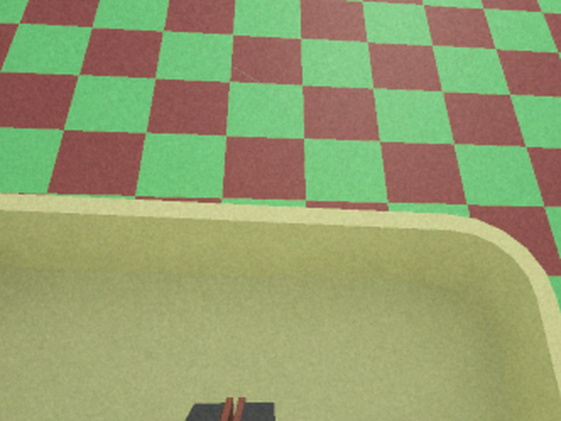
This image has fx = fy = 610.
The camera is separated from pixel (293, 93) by 9.0 inches.
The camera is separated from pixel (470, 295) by 6.9 inches.
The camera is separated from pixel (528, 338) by 5.9 inches.
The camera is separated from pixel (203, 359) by 6.5 inches.
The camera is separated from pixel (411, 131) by 8.7 inches.
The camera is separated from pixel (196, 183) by 8.0 inches.
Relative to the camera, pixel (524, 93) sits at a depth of 9.3 inches.
